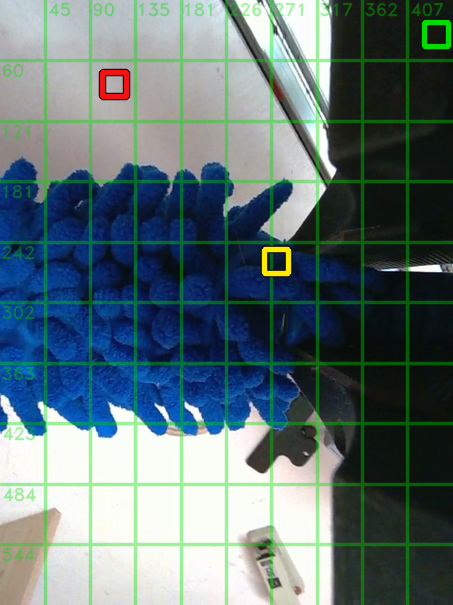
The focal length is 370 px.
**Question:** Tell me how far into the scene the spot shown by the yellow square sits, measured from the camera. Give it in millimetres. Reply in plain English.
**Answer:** 105 mm.

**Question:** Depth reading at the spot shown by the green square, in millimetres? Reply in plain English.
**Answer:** Somewhere near 29 mm.

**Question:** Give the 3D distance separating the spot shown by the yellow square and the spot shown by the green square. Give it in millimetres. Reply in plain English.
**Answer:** I get 77 mm.

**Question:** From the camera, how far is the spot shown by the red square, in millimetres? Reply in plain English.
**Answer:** Estimated at 216 mm.

